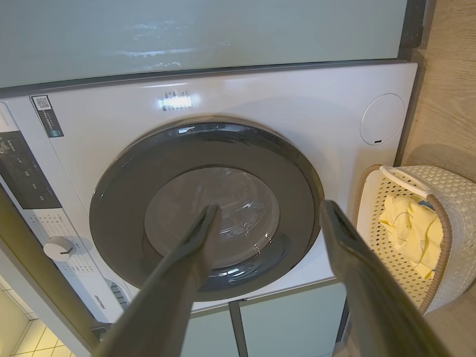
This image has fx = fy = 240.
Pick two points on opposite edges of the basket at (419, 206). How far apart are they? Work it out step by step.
True span ≈ 25.2 cm
Edge pixels: (387, 166), (474, 277)
Span in the image = √((474 - 387)² + (277 - 166)²) = 141 px
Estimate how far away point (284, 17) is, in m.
0.378
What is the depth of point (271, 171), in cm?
47.8
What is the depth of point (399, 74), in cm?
47.8
